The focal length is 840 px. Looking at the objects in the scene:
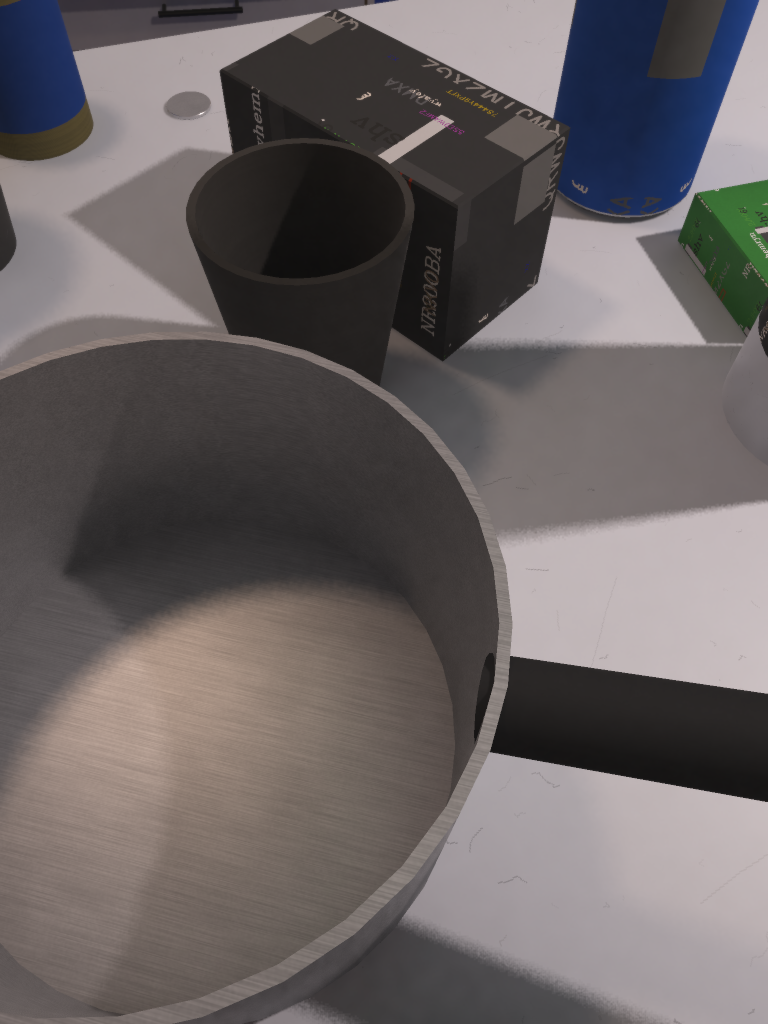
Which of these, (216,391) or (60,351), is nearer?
(60,351)

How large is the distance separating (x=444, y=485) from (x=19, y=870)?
167mm

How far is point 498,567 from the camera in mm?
198

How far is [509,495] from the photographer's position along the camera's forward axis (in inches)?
12.74

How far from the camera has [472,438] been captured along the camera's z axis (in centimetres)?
33.8

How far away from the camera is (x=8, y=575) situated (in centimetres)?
27.5

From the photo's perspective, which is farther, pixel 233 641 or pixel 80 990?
pixel 233 641

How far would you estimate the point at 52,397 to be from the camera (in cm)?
24.1

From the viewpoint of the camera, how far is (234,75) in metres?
0.34

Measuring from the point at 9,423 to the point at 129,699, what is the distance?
9.6 centimetres

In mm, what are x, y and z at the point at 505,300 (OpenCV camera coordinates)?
(54, -93, 371)

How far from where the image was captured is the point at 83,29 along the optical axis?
1573 mm

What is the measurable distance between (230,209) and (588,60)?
17.7cm

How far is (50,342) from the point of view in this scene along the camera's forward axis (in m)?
0.36

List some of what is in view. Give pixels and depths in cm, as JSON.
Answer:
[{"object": "box", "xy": [441, 149], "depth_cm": 31.2}, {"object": "cup", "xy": [306, 235], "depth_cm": 32.5}]

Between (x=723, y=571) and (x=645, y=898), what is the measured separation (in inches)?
4.69

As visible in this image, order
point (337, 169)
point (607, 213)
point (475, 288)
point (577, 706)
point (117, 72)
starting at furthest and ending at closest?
1. point (117, 72)
2. point (607, 213)
3. point (475, 288)
4. point (337, 169)
5. point (577, 706)

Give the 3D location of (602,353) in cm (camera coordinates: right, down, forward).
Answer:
(9.5, -6.9, 36.4)
